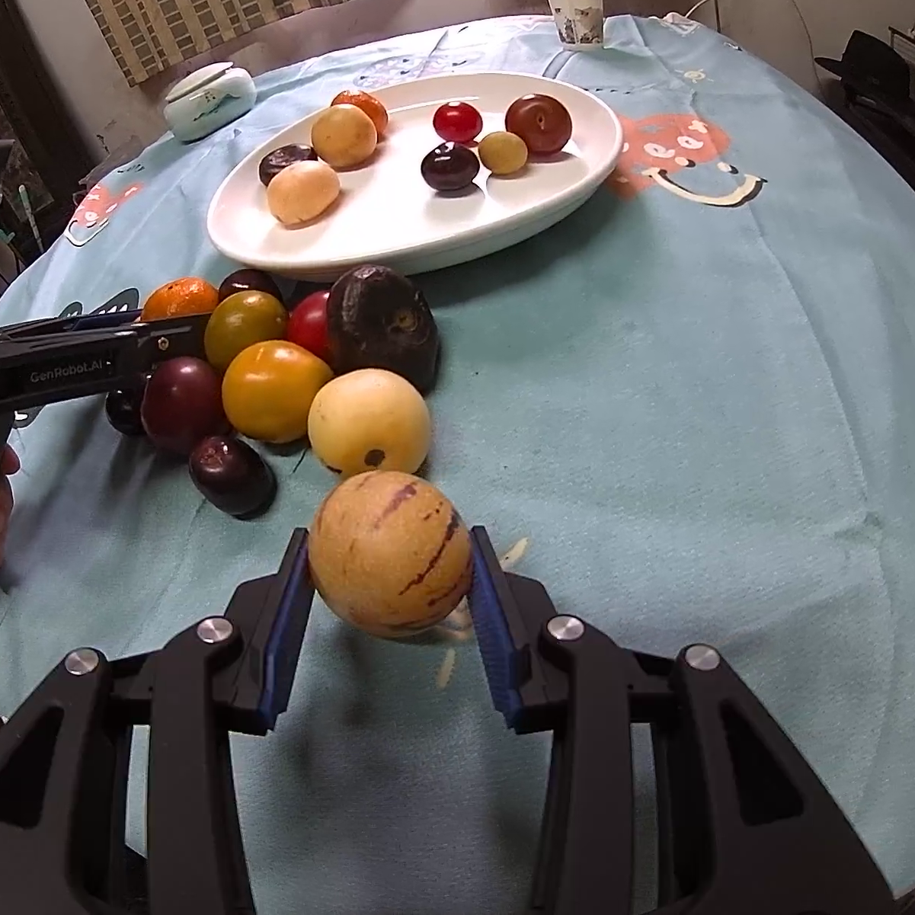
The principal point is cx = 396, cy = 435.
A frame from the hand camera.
how far is the dark plum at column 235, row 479 from the camera along each axis (x right, y down, z forward)? give three numbers in cm. -> (-5.4, 1.9, 15.3)
